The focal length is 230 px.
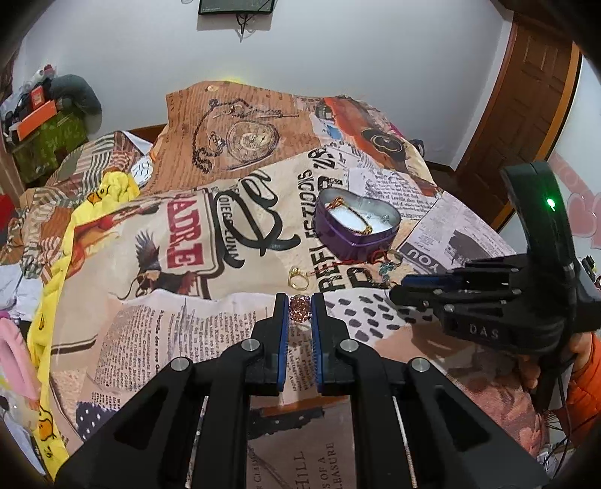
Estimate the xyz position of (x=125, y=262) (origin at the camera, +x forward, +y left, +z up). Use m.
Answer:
(0.193, 0.187, -0.022)

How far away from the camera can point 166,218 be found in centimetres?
23.5

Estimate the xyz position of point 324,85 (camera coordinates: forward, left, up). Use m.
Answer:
(1.218, -0.149, 0.991)

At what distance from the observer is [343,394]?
0.066 meters

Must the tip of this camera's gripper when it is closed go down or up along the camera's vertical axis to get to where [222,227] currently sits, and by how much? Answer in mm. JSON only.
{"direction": "up", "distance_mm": 52}

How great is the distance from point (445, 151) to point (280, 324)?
238.3 centimetres

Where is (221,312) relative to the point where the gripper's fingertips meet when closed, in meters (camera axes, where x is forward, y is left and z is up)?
(0.039, 0.063, -0.020)

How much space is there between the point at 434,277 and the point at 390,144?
0.617 metres

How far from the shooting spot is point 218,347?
145 mm

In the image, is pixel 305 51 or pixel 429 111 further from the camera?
pixel 429 111

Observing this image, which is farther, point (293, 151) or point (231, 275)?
point (293, 151)

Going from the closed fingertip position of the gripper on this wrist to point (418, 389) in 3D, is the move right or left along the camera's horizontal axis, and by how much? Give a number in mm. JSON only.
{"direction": "right", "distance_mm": 36}

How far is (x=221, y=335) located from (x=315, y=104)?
0.812m

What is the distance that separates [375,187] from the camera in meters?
0.351

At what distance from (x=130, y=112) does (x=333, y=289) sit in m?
1.616

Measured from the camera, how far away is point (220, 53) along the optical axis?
0.921 metres

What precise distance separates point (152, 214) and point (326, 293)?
214 mm

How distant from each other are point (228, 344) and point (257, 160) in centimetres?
43.1

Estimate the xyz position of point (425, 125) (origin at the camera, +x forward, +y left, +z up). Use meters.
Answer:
(1.539, -1.033, 0.975)

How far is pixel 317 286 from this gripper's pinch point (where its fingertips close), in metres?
0.077

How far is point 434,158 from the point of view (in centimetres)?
184.1

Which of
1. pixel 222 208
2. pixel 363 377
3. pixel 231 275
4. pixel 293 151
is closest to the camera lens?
pixel 363 377

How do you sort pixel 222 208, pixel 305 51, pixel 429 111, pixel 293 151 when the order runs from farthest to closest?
pixel 429 111, pixel 305 51, pixel 293 151, pixel 222 208

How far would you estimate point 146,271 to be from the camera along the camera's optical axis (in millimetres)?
189

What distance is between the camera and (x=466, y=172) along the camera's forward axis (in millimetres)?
1718

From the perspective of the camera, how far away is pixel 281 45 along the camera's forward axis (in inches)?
37.97

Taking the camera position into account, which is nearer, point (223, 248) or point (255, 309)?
point (255, 309)
